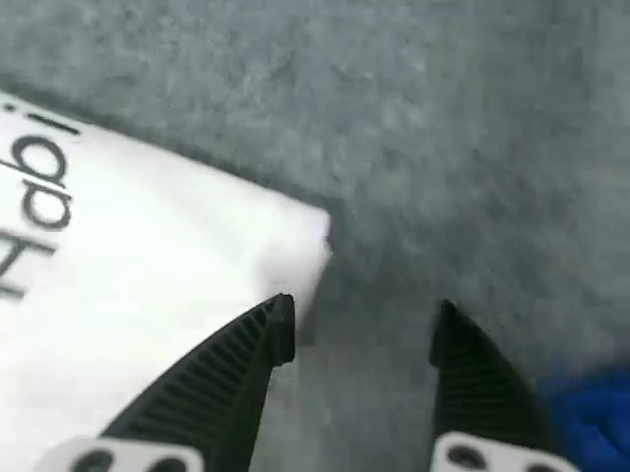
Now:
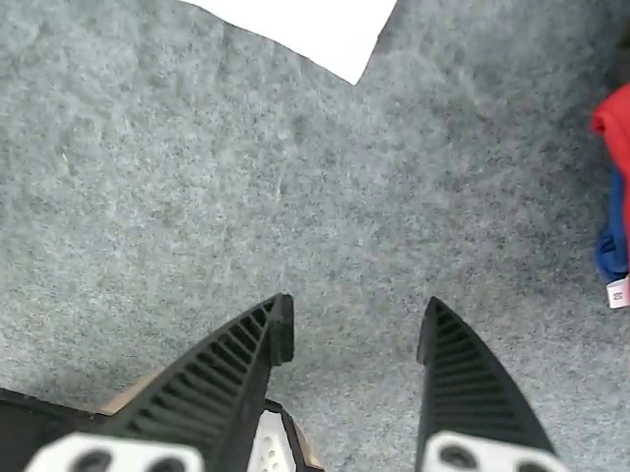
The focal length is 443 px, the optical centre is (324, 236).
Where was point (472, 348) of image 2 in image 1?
on the gripper
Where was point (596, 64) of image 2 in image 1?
out of view
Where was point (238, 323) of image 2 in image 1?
on the gripper
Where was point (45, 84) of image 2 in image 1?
out of view
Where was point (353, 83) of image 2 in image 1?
out of view
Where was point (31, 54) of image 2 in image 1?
out of view
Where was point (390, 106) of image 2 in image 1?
out of view
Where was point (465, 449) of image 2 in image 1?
on the gripper
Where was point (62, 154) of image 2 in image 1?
out of view
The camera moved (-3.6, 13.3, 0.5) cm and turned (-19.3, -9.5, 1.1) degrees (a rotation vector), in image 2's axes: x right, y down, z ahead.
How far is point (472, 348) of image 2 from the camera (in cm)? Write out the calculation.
Same point in image 1: it moves with the camera, so can't triangulate
Estimated depth: about 10.6 cm
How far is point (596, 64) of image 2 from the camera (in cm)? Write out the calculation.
Same point in image 1: out of view, so can't triangulate
Estimated depth: about 17.4 cm
